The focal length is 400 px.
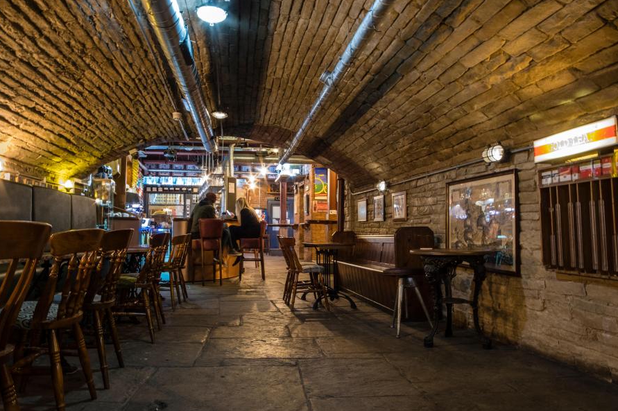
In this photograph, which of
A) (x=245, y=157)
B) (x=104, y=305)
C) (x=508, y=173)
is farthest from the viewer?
(x=245, y=157)

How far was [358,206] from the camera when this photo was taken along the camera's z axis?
8649 millimetres

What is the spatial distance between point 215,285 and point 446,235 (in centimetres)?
446

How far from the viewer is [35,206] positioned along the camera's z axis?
208 inches

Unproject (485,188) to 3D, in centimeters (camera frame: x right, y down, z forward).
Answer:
(192, -19, 443)

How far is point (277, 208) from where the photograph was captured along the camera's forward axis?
66.2ft

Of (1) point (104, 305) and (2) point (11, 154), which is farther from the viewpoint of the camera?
(2) point (11, 154)

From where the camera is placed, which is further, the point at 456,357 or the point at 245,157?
the point at 245,157

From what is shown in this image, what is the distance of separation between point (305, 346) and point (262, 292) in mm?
3226

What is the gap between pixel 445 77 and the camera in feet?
13.4

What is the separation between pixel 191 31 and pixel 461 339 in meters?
4.39

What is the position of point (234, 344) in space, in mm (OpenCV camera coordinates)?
(-681, 1265, 3641)

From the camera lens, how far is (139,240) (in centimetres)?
825

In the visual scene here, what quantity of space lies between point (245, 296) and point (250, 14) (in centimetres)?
410

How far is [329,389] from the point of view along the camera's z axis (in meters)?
2.62

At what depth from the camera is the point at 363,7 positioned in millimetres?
3780

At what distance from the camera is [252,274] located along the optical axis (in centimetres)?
967

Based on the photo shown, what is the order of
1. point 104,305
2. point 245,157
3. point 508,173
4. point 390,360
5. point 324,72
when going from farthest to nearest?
point 245,157, point 324,72, point 508,173, point 390,360, point 104,305

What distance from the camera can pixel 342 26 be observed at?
413 centimetres

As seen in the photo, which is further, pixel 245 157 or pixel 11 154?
pixel 245 157

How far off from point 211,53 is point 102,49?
50.2 inches

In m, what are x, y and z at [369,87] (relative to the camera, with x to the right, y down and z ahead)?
(0.76, -1.49, 5.12)

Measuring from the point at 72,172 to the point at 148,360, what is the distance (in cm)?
576
